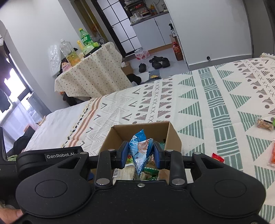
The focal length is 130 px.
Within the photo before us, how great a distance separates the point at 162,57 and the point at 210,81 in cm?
171.9

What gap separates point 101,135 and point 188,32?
4.526 ft

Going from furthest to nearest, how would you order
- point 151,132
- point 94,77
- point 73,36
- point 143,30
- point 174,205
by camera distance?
point 143,30 > point 73,36 > point 94,77 > point 151,132 > point 174,205

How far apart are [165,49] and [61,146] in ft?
8.212

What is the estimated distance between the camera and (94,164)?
8.9 cm

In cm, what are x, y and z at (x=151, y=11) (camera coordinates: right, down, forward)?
(22.7, -223.1, 216.0)

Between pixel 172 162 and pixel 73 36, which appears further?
pixel 73 36

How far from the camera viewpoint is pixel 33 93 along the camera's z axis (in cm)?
149.2

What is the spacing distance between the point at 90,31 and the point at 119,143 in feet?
10.989

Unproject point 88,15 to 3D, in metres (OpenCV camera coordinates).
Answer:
(-1.318, -2.460, 2.330)

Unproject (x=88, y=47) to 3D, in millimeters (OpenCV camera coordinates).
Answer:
(-375, -463, 772)

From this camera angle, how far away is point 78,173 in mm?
61

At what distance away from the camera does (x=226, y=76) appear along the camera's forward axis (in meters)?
0.396

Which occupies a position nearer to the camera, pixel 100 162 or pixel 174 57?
pixel 100 162

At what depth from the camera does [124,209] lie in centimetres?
4.1

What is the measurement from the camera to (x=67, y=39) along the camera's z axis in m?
1.322

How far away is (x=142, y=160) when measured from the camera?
122mm

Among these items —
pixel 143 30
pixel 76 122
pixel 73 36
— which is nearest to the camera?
pixel 76 122

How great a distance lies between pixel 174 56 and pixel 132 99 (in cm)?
167.6

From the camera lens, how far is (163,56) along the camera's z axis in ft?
6.960

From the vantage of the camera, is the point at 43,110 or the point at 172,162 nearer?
the point at 172,162

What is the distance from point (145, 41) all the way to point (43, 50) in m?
1.941

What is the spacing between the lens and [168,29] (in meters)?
2.089
